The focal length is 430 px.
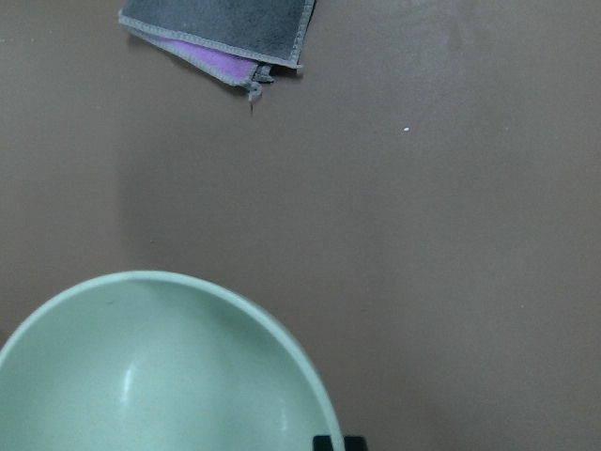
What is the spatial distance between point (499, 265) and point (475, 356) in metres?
0.060

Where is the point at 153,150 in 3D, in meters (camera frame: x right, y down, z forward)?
(-0.108, -0.053, 0.316)

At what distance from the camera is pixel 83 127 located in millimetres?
326

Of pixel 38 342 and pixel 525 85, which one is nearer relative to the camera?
pixel 38 342

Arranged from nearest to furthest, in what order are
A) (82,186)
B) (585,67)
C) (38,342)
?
1. (38,342)
2. (585,67)
3. (82,186)

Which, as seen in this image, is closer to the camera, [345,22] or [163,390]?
[163,390]

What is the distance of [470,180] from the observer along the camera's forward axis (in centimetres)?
27.8

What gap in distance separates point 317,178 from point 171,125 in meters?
0.114

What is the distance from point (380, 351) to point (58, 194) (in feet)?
0.865

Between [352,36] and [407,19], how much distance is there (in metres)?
0.037

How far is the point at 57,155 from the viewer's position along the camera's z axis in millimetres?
329

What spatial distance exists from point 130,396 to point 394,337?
16.4 cm

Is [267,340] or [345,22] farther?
[345,22]

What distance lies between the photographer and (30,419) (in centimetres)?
19.5

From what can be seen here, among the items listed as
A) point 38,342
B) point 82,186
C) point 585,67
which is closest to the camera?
point 38,342

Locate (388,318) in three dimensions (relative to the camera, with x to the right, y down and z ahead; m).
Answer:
(0.057, 0.062, 0.288)

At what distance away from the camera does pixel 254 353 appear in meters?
0.208

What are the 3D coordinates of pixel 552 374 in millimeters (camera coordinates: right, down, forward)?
(157, 94, 270)

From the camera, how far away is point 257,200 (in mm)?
303

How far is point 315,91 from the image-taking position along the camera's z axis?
0.295 m

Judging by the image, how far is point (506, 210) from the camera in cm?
27.4

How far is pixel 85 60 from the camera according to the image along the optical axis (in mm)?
325

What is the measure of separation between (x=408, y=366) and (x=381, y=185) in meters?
0.121
